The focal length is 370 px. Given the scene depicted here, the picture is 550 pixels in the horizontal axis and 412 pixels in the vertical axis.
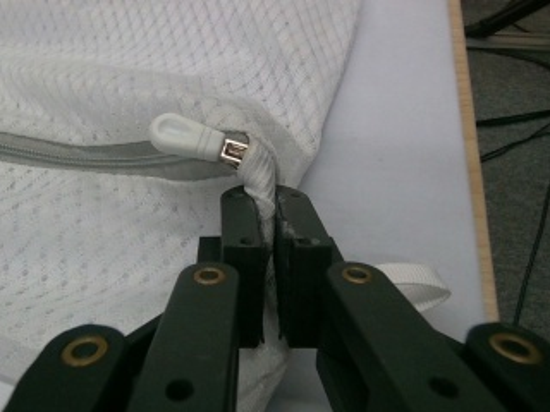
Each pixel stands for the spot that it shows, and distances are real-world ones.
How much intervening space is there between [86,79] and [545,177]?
1076mm

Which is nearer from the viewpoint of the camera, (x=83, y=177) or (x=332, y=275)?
(x=332, y=275)

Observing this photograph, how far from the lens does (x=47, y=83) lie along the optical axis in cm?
16.2

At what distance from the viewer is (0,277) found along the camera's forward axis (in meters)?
0.129

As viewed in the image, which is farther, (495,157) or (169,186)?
(495,157)

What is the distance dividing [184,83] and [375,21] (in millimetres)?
100

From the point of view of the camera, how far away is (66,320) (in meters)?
0.121

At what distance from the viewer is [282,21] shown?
6.59 inches

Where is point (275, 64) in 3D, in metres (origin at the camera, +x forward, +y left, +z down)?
(0.162, 0.000, -0.061)

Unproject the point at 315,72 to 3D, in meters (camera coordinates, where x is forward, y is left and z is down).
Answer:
(0.160, -0.017, -0.056)

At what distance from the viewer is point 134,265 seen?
0.415 feet

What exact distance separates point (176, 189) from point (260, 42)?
3.08 inches

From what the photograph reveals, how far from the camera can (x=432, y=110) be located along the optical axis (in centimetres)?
16.6

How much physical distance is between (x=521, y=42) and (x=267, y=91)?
49.82 inches

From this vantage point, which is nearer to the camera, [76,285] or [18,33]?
[76,285]

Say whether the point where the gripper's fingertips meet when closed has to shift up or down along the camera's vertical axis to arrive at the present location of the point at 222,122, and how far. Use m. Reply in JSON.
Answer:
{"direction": "up", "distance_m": 0.038}

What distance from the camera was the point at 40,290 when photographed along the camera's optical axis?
4.95 inches

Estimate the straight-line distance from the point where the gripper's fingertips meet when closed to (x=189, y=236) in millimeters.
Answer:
32

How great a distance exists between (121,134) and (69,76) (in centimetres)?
4.0

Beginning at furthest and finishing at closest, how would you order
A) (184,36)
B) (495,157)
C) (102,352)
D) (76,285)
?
(495,157)
(184,36)
(76,285)
(102,352)

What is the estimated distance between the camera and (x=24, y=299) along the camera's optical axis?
12.5cm

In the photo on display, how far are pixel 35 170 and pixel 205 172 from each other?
79 millimetres

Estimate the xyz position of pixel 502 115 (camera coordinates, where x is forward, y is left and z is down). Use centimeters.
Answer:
(102.5, -58.8, -23.5)

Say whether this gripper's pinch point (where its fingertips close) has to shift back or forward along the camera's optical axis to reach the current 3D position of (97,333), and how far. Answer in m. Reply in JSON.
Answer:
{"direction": "back", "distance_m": 0.056}

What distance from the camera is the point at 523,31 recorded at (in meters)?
1.134

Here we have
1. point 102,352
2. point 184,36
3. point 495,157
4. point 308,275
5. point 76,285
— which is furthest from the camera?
point 495,157

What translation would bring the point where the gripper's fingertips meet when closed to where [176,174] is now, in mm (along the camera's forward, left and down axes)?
(27, 36, -21)
